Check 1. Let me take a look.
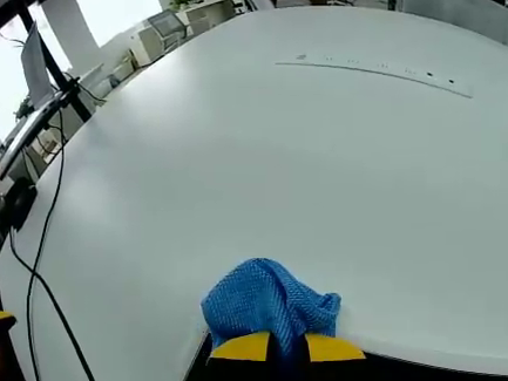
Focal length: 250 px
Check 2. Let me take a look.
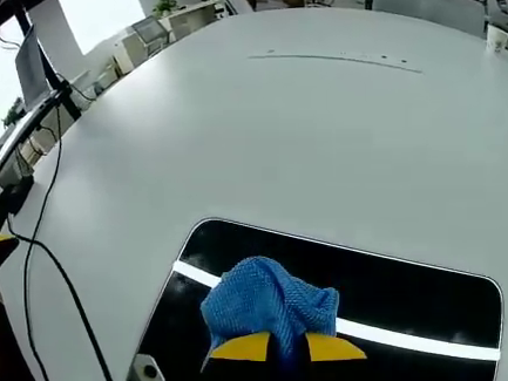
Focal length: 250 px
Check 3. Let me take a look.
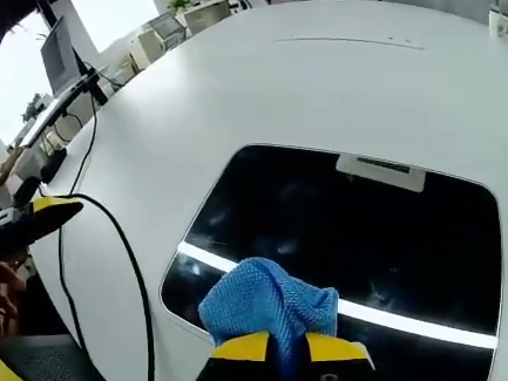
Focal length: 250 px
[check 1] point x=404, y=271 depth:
12.6 cm
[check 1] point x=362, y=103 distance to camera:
24.4 cm
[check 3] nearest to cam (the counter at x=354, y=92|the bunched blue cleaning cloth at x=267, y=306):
the bunched blue cleaning cloth
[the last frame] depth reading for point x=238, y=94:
32.1 cm
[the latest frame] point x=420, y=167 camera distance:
16.0 cm
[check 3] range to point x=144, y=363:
13.3 cm
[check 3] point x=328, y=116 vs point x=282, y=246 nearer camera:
point x=282, y=246
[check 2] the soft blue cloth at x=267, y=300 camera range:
10.7 cm
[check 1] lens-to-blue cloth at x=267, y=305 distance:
10.4 cm
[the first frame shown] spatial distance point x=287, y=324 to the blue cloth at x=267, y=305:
1.3 cm
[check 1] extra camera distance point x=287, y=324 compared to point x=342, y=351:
2.1 cm
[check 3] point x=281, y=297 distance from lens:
10.3 cm
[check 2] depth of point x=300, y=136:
23.0 cm
